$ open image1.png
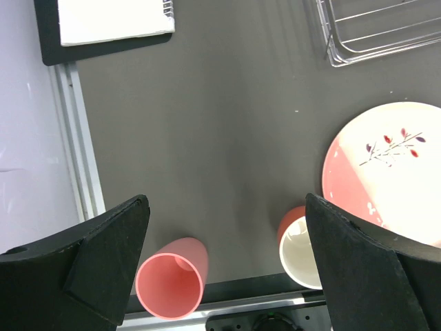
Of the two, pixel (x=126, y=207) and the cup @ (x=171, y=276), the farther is the cup @ (x=171, y=276).
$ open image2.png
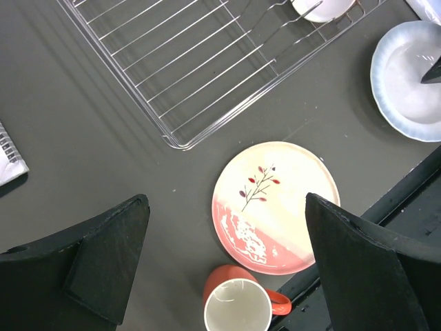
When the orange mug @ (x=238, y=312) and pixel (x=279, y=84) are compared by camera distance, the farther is pixel (x=279, y=84).
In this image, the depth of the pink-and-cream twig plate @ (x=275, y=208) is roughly 434 mm.
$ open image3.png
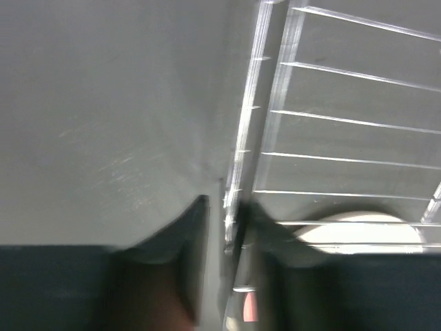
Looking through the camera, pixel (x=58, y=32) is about 156 mm away.
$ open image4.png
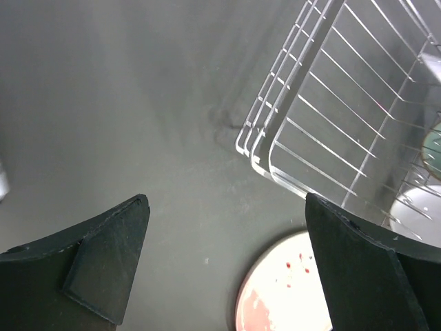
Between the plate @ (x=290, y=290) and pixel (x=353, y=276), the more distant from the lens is the plate @ (x=290, y=290).
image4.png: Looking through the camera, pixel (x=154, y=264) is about 303 mm away.
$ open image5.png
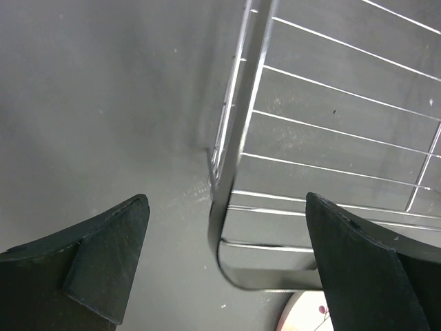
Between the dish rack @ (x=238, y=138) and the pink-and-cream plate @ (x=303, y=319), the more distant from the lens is the pink-and-cream plate.
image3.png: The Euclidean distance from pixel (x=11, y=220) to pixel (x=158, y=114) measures 137 mm.
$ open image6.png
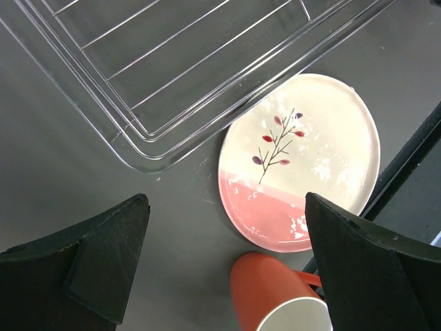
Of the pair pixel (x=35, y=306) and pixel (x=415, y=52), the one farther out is pixel (x=415, y=52).
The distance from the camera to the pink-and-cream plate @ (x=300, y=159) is 314 mm.
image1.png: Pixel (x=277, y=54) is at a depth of 382 mm.
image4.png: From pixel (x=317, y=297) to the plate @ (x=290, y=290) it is 63 mm.
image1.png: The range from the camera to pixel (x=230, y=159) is 395 mm.
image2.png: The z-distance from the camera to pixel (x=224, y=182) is 426 mm.
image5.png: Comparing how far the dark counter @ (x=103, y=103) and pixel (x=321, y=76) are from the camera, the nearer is the dark counter @ (x=103, y=103).
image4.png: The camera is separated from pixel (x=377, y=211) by 450 mm.
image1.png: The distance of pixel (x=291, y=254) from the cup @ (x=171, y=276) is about 164 mm.
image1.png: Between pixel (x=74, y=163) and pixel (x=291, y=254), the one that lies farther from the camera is pixel (x=74, y=163).
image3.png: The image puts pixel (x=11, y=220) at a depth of 199 mm.
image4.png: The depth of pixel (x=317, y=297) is 421 mm.
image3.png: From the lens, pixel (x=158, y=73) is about 175 mm away.
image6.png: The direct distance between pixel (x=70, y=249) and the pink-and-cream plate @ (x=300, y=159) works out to 273 mm.
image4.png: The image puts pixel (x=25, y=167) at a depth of 233 mm.
